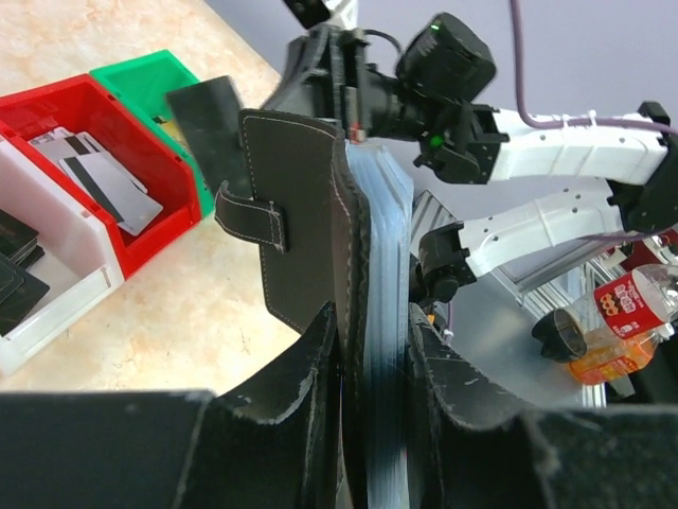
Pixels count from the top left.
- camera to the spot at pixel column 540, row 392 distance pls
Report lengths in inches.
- roughly 32.2 inches
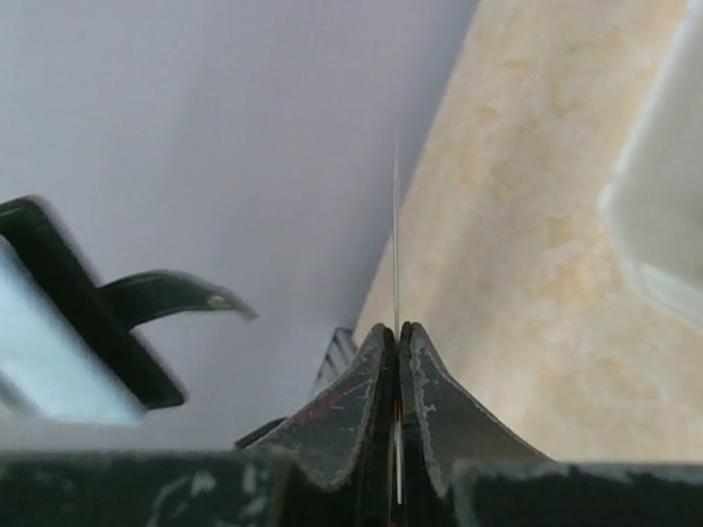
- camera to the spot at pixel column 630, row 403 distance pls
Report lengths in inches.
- roughly 14.1 inches
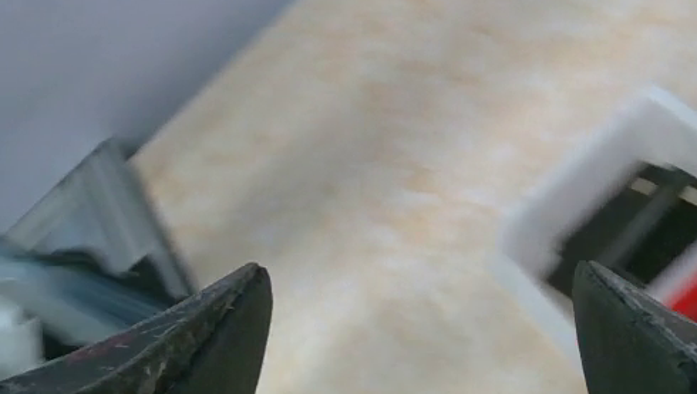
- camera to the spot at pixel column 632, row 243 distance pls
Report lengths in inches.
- roughly 16.4 inches
